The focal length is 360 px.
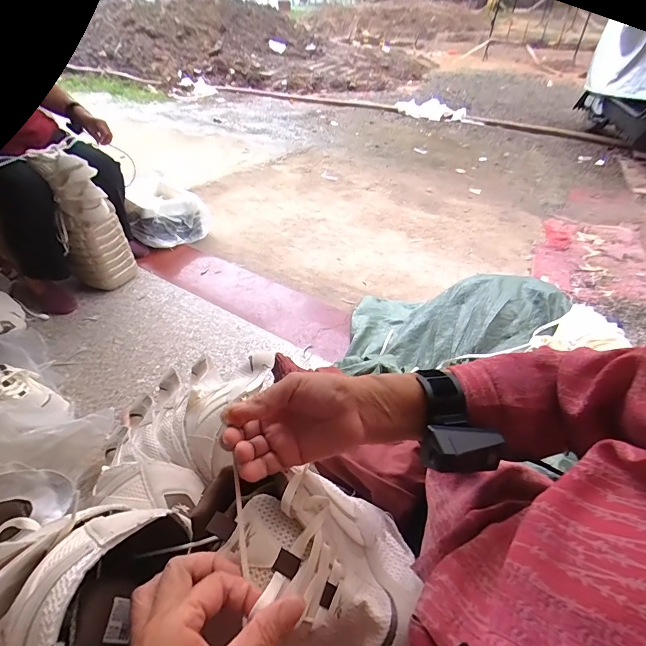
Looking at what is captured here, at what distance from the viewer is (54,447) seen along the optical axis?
2.663 feet

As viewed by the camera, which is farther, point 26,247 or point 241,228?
point 241,228

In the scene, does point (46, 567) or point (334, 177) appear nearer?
point (46, 567)

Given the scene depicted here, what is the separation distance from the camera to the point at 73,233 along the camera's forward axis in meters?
1.154

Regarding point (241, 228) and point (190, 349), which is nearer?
point (190, 349)

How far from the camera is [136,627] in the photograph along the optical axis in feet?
0.739

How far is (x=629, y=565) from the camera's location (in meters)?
0.183

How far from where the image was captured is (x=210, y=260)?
1.441m

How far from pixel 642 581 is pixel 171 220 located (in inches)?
65.64

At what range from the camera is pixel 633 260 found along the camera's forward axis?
185.6cm

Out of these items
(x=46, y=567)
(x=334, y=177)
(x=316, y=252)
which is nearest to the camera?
(x=46, y=567)

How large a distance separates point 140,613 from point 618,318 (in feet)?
6.124

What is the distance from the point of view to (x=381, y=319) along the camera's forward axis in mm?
1190

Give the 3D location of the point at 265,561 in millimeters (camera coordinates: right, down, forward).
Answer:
(-44, 182, 272)

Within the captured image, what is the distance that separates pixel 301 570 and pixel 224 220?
174.3 cm

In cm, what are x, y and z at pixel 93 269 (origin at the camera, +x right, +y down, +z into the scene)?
(-79.6, -18.6, 123.6)

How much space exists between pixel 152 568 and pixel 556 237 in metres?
2.421

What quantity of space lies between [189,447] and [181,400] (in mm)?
66

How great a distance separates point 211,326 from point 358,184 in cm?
171.6

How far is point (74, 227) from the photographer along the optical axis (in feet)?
3.725

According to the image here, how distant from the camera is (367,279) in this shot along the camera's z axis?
148.4 cm

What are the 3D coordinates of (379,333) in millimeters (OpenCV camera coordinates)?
(181, 35, 1146)

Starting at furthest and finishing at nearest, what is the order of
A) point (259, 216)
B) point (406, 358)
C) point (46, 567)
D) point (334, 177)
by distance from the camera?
point (334, 177) > point (259, 216) > point (406, 358) > point (46, 567)
